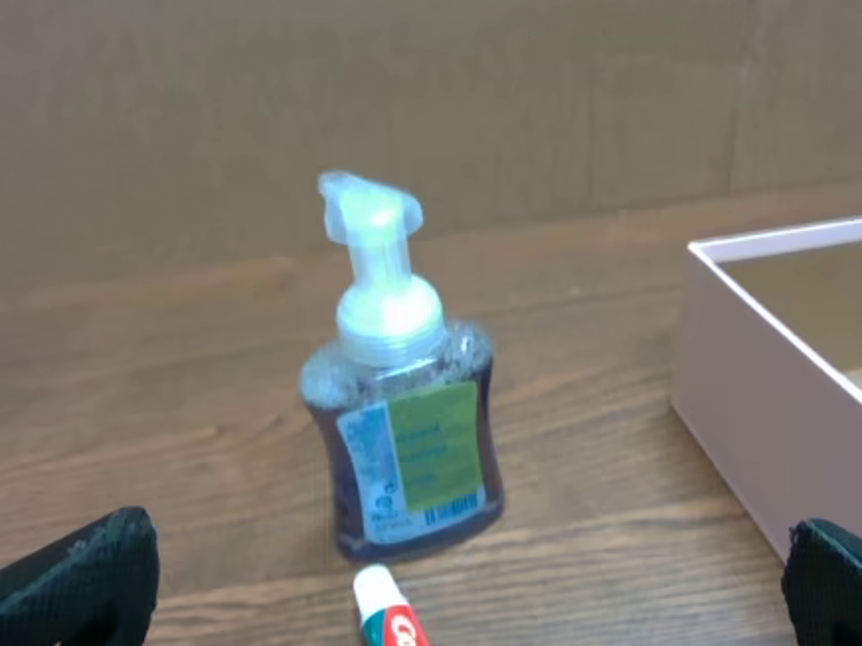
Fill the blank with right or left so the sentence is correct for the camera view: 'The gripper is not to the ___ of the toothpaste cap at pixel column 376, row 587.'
Left.
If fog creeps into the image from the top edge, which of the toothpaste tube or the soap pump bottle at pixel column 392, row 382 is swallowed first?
The soap pump bottle.
